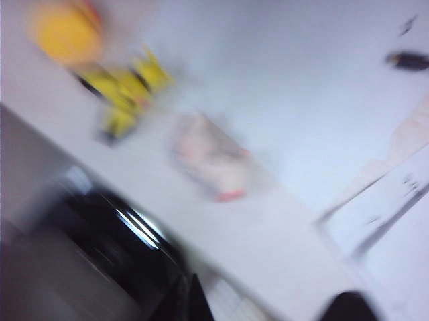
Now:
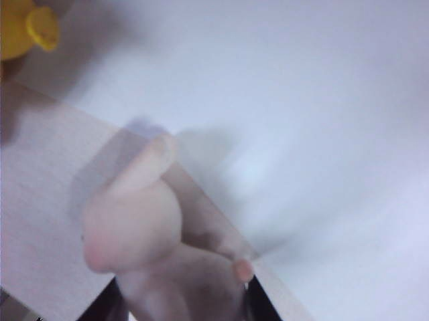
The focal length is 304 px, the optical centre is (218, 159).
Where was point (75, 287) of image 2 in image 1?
[165, 193]
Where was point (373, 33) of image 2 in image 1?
[275, 58]
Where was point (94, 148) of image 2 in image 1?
[173, 120]
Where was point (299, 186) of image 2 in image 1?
[263, 122]
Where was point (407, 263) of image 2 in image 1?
[322, 150]
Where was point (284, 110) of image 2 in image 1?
[249, 91]
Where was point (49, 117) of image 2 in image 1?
[153, 110]
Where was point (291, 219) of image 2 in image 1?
[263, 138]
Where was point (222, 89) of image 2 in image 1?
[223, 88]
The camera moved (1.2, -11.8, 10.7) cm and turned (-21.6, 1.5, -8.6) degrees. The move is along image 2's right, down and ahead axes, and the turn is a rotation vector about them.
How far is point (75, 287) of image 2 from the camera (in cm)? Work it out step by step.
Match in image 1: (165, 193)
Lens distortion: small
With the camera's turn undone = (165, 193) rotated by (21.6, -1.5, 8.6) degrees = (159, 67)
Parallax in y = 67 − 287 = -220 px
Pixels from centre = 67 − 159 = -92 px
Depth = (focal length × move down − pixels from centre × move ahead) ÷ parallax = (304 × (-11.8) − (-92) × 10.7) ÷ (-220) = (-3587.2 − (-984.4)) ÷ (-220) = -2602.8 ÷ (-220) = 11.8 cm
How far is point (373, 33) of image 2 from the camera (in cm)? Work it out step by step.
Match in image 1: (275, 58)
Lens distortion: small
With the camera's turn undone = (275, 58) rotated by (21.6, -1.5, 8.6) degrees = (306, -81)
Parallax in y = -81 − 33 = -114 px
Pixels from centre = -81 − 159 = -240 px
Depth = (focal length × move down − pixels from centre × move ahead) ÷ parallax = (304 × (-11.8) − (-240) × 10.7) ÷ (-114) = (-3587.2 − (-2568)) ÷ (-114) = -1019.2 ÷ (-114) = 8.9 cm
